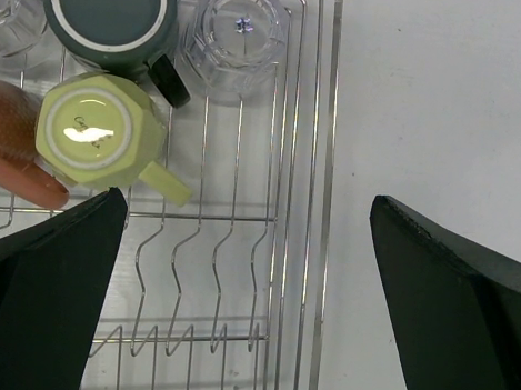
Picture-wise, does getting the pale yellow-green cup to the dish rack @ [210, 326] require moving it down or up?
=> Down
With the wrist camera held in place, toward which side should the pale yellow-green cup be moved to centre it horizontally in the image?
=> Right
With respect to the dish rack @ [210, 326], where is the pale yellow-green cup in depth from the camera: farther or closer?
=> Closer
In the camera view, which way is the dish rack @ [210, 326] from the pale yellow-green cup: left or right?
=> Right
